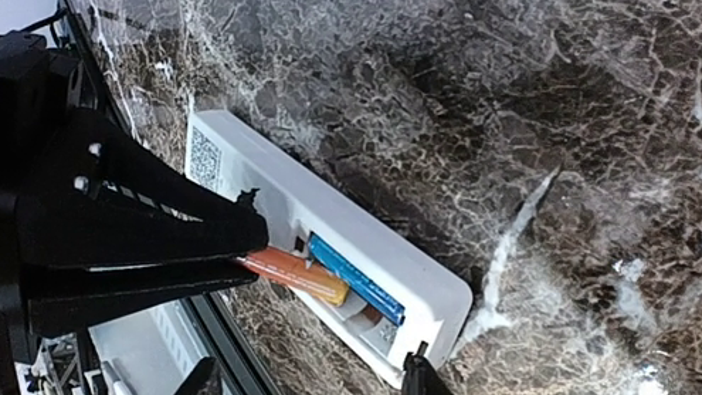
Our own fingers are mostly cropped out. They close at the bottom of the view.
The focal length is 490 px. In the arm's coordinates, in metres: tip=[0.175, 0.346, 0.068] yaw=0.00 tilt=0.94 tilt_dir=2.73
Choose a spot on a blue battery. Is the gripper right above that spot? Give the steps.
Blue battery: at (366, 287)
Where the gripper would land: (440, 313)
Error right in the picture ≈ -0.026 m
Error up in the picture ≈ 0.000 m
Picture right, in the arm's axes = (cos(yaw), sin(yaw)) = (cos(0.00), sin(0.00)) = (1.000, 0.000)
Picture up, in the arm's axes = (-sin(yaw), cos(yaw)) = (0.000, 1.000)
Move = error right × picture right + error up × picture up = -0.026 × (1.000, 0.000) + 0.000 × (0.000, 1.000) = (-0.026, 0.000) m
Target = tip + move = (0.175, 0.346) + (-0.026, 0.000) = (0.149, 0.346) m
Distance to move = √((-0.026)² + 0.000²) = 0.026 m
Lined up (within 0.02 m)? 0.026 ≥ 0.02, so no
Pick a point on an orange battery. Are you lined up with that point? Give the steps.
Orange battery: at (274, 264)
Where the gripper would land: (440, 313)
Error right in the picture ≈ -0.056 m
Error up in the picture ≈ 0.001 m
Picture right, in the arm's axes = (cos(yaw), sin(yaw)) = (cos(0.00), sin(0.00)) = (1.000, 0.000)
Picture up, in the arm's axes = (-sin(yaw), cos(yaw)) = (0.000, 1.000)
Move = error right × picture right + error up × picture up = -0.056 × (1.000, 0.000) + 0.001 × (0.000, 1.000) = (-0.056, 0.001) m
Target = tip + move = (0.175, 0.346) + (-0.056, 0.001) = (0.119, 0.347) m
Distance to move = √((-0.056)² + 0.001²) = 0.056 m
Lined up (within 0.02 m)? 0.056 ≥ 0.02, so no
